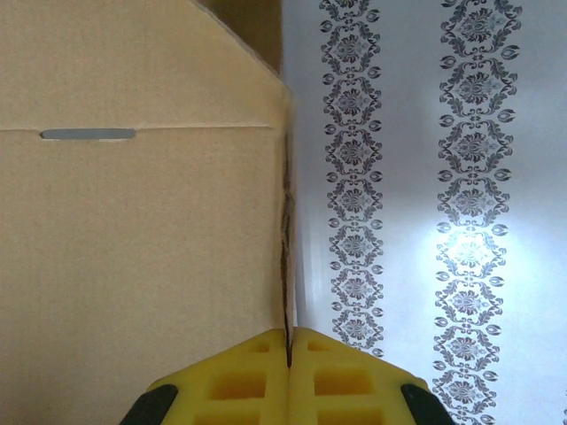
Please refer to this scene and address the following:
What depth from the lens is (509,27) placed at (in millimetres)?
331

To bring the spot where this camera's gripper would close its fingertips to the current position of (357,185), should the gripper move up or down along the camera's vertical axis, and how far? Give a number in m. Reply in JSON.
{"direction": "up", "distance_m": 0.074}

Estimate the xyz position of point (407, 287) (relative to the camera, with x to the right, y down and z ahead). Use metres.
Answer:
(0.155, 0.088, 0.432)

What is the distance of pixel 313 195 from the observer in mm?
461

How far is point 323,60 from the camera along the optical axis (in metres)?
0.42

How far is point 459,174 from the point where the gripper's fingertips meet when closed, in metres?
0.35

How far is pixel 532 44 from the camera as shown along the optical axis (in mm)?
326

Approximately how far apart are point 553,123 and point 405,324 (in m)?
0.27

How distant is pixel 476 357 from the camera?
41.1cm

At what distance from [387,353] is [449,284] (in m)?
0.13

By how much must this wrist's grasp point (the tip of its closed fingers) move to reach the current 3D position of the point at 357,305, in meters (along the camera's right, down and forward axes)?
(0.098, 0.085, 0.374)

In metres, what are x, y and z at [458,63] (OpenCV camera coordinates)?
(0.181, -0.158, 0.357)

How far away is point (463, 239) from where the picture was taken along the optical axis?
1.283 ft

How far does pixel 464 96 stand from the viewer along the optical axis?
0.36 m

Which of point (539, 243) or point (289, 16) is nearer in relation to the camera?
point (539, 243)

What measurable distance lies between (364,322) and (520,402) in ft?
0.63

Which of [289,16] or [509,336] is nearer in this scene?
[509,336]

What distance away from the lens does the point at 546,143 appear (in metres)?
0.34

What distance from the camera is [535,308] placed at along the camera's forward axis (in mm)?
372

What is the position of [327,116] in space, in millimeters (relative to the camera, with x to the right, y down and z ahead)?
(54, -123, 431)

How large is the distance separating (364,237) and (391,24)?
0.809ft

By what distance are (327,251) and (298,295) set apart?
0.278 ft

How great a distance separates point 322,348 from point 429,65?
14.85 inches
